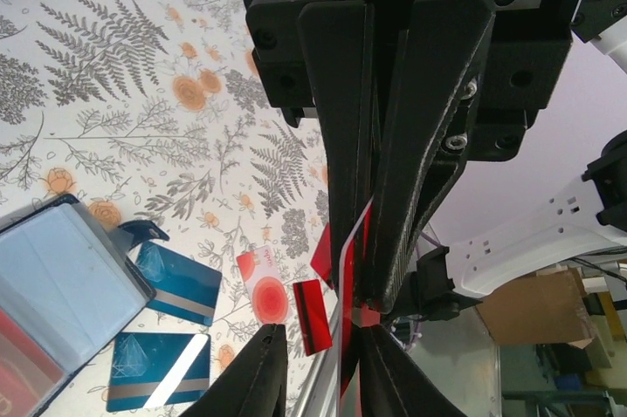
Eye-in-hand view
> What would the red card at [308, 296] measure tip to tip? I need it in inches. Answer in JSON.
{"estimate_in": 3}
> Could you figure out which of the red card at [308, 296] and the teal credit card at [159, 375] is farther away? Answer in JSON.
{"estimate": "red card"}
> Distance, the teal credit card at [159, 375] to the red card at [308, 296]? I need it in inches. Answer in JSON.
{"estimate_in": 8}
